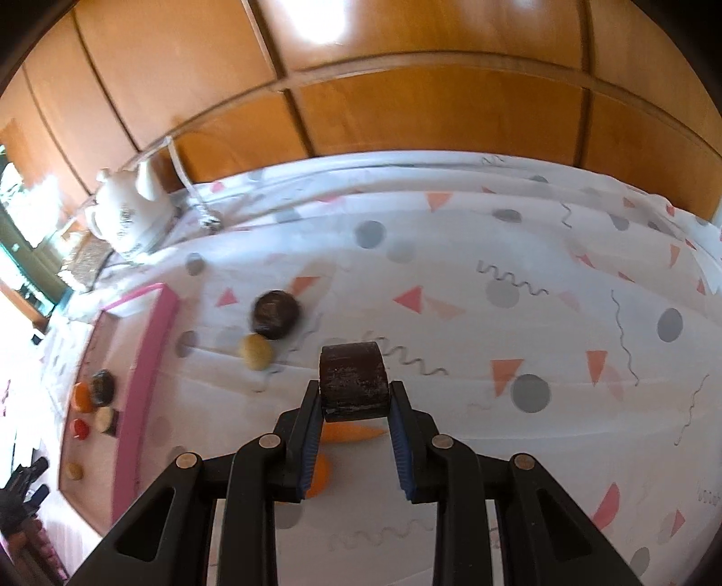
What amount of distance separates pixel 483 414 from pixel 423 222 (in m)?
0.179

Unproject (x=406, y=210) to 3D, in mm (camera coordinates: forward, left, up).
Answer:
(253, -50, 102)

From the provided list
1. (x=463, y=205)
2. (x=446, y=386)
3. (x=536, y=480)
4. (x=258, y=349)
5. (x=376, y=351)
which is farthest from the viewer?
(x=463, y=205)

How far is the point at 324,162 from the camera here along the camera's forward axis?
0.341m

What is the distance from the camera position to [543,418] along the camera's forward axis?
14.4 centimetres

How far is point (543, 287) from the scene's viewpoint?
0.649 feet

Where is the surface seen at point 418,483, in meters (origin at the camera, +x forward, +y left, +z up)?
(0.064, -0.017, -0.046)

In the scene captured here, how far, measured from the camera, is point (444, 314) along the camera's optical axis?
0.682 ft

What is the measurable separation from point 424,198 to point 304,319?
0.158m

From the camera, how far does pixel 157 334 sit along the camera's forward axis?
0.798 feet

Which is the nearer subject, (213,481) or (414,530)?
(213,481)

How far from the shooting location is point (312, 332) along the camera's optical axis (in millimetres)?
224

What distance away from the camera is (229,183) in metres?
0.390

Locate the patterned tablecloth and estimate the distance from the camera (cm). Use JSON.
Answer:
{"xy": [519, 325], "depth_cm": 18.7}

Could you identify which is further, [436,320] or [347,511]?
[436,320]

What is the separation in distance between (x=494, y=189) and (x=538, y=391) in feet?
0.739

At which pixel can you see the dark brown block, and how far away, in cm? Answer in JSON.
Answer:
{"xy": [354, 381], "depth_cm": 11.3}

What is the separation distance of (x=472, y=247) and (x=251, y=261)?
9.06 inches

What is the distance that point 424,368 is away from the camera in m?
0.187
